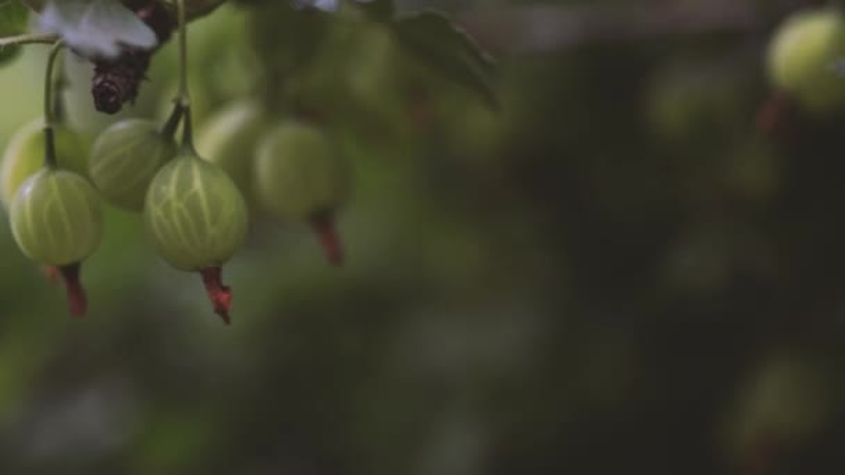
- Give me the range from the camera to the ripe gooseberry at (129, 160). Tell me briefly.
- Roughly 27 centimetres from the viewpoint.
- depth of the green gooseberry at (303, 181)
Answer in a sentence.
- Its depth is about 31 centimetres.
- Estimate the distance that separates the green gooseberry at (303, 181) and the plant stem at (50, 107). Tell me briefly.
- Looks like 6 centimetres.
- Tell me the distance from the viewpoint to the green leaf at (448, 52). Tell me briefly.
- Depth: 29 centimetres.
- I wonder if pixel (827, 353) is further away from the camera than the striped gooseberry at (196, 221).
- Yes.
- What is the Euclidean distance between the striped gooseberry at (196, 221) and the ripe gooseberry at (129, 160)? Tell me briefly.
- 2 centimetres
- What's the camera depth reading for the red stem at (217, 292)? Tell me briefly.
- Estimated at 26 centimetres.
